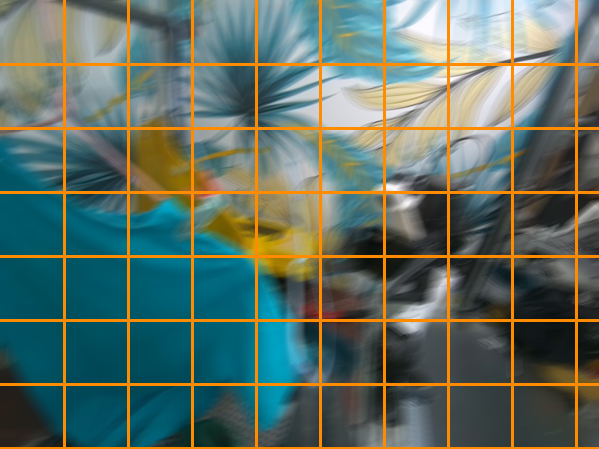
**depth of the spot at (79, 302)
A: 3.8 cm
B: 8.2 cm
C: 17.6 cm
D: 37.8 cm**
D

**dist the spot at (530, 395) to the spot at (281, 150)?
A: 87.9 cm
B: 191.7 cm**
A

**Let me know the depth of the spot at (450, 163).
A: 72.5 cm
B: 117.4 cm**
A

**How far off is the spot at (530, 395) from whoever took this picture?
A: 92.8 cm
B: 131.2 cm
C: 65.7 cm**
C

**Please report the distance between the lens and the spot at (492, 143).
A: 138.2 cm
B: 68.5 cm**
B

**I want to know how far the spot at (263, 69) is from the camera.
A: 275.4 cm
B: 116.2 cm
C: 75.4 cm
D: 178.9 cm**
C

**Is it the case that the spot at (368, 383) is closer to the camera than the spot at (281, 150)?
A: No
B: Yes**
B

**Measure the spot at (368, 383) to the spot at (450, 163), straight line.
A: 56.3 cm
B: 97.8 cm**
A

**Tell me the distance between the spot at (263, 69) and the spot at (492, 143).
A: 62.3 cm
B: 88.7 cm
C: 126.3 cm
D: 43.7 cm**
A

